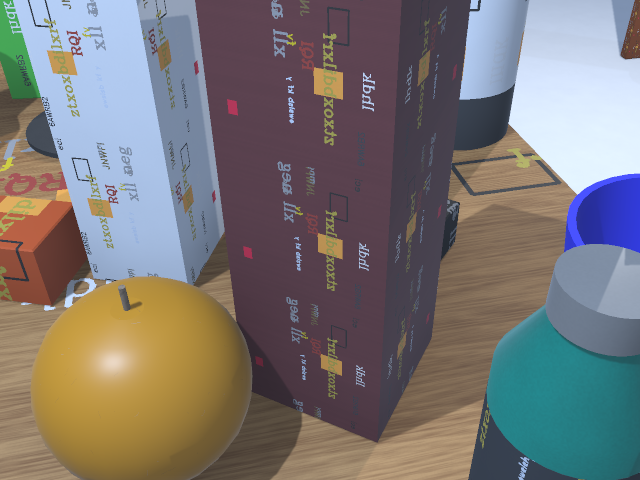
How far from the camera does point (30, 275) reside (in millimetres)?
340

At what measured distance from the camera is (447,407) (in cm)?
29.4

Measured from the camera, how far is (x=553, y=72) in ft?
7.153

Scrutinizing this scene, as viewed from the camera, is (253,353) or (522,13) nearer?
(253,353)

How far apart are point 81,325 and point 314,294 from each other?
0.274ft

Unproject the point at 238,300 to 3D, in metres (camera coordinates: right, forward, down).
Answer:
(-0.033, 0.269, 0.025)

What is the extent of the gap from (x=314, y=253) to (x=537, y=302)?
165 millimetres

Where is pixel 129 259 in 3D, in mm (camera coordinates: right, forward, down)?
(-102, 353, 10)

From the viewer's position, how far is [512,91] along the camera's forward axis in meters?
0.475

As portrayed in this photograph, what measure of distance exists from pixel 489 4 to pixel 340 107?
26.6cm

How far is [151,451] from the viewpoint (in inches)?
8.79

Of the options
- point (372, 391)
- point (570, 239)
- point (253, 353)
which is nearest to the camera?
point (570, 239)

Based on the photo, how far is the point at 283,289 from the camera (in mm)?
252

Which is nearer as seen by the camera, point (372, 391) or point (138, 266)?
point (372, 391)

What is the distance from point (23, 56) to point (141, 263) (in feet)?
0.945

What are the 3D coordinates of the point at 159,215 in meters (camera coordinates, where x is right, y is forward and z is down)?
(-0.080, 0.330, -0.012)

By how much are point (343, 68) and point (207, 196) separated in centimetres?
19.4

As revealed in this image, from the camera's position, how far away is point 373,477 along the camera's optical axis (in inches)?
10.49

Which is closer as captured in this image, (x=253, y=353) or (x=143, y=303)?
(x=143, y=303)

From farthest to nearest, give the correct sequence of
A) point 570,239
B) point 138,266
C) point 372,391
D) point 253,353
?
point 138,266 > point 253,353 > point 372,391 > point 570,239

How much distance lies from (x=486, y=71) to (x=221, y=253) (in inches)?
8.49

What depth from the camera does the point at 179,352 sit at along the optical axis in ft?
0.748

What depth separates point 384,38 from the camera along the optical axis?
0.177 metres
